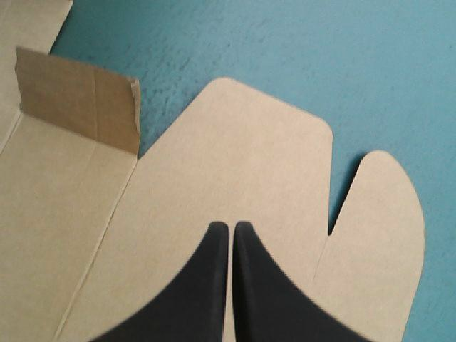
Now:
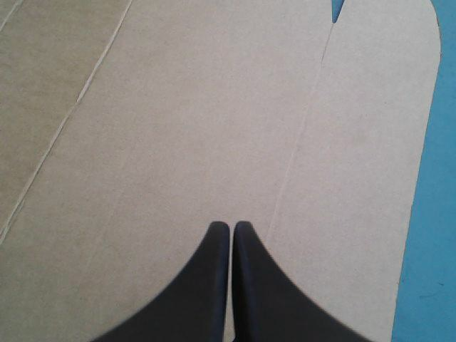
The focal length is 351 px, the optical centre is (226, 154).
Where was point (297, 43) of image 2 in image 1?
[289, 254]
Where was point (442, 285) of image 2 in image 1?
out of view
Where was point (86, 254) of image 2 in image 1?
out of view
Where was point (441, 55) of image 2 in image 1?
[420, 264]
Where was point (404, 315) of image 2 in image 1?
out of view
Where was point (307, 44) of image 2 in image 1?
[299, 255]
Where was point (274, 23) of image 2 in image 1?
[268, 230]
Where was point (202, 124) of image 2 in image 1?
out of view
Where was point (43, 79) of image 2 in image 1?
[14, 315]
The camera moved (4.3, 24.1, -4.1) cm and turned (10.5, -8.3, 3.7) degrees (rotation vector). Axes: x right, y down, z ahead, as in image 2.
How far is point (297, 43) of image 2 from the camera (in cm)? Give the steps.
Match in image 1: (289, 254)
Lens distortion: small
Without the rotation = (289, 254) rotated by (-10.5, 8.3, -3.7) degrees = (360, 328)
Shift in y = 328 - 43 = 285 px
Pixels from centre = 328 - 154 = 174 px
Depth = (focal length * move down - pixels from centre * move ahead) / shift = (351 * 24.1 - 174 * (-4.1)) / 285 = (8459.1 - (-713.4)) / 285 = 9172.5 / 285 = 32.2 cm
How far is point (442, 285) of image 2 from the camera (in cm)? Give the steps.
Match in image 1: out of view, so can't triangulate
Depth ~ 26.6 cm
